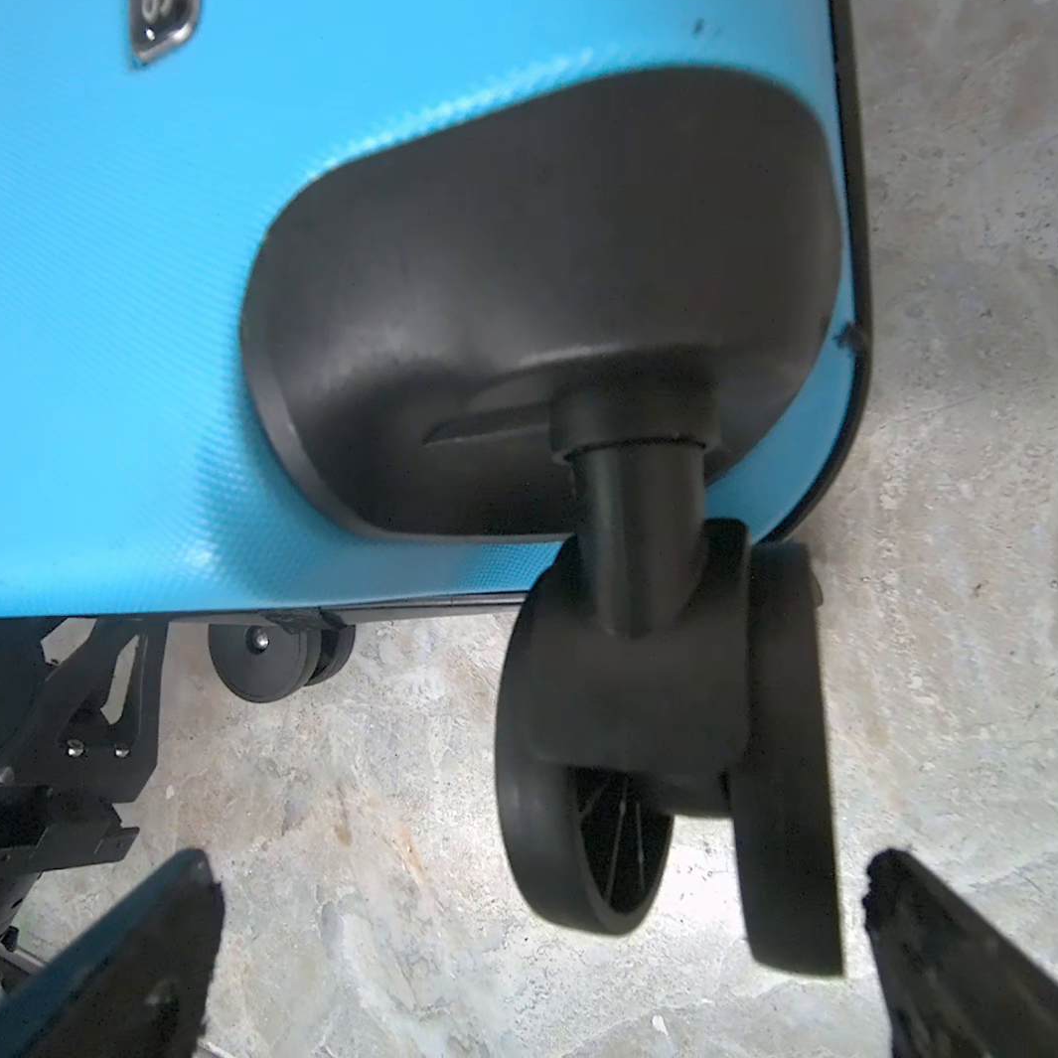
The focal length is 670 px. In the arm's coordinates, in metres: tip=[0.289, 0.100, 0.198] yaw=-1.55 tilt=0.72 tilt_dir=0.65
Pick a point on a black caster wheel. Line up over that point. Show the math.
Black caster wheel: at (293, 667)
Where the gripper would land: (519, 889)
Gap right in the picture ≈ -0.202 m
Gap up in the picture ≈ 0.001 m
Picture right, in the arm's axes = (cos(yaw), sin(yaw)) = (cos(-1.55), sin(-1.55)) = (0.021, -1.000)
Picture up, in the arm's axes = (-sin(yaw), cos(yaw)) = (1.000, 0.021)
Move = gap right * picture right + gap up * picture up = -0.202 * (0.021, -1.000) + 0.001 * (1.000, 0.021) = (-0.003, 0.202) m
Goal = tip + move = (0.289, 0.100) + (-0.003, 0.202) = (0.286, 0.302) m
Length of the move = sqrt((-0.003)^2 + 0.202^2) = 0.202 m
Lined up before the move (within 0.02 m)? 0.202 >= 0.02, so no
